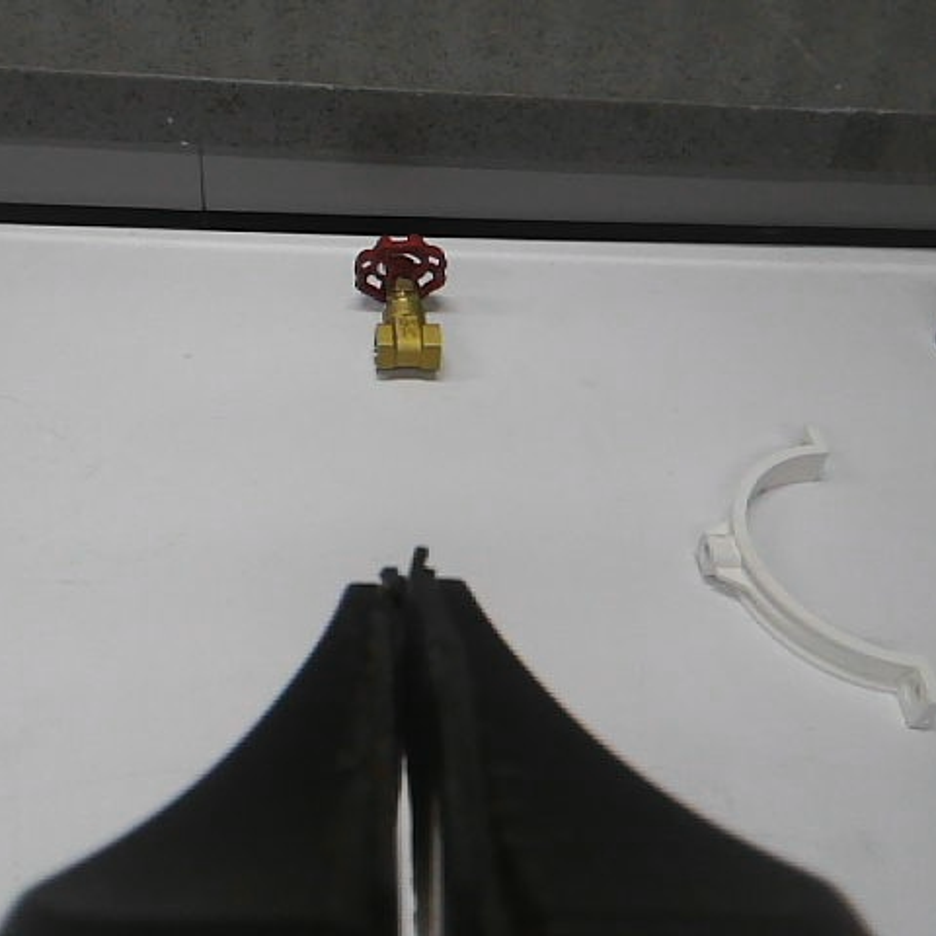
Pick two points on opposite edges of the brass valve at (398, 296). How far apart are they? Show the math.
Real size ≈ 7.4 cm
Edges: (396, 372), (401, 239)
Size in pixels = sqrt((401 - 396)^2 + (372 - 239)^2) = 133 px
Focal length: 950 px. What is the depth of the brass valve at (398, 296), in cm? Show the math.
Distance from the camera = focal length * real size / size in pixels = 950 * 7.4 / 133 = 52.9 cm
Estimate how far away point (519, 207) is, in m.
0.60
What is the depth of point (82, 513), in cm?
42.5
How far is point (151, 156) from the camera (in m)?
0.56
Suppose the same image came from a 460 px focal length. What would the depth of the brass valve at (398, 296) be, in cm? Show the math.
Distance from the camera = focal length * real size / size in pixels = 460 * 7.4 / 133 = 25.6 cm
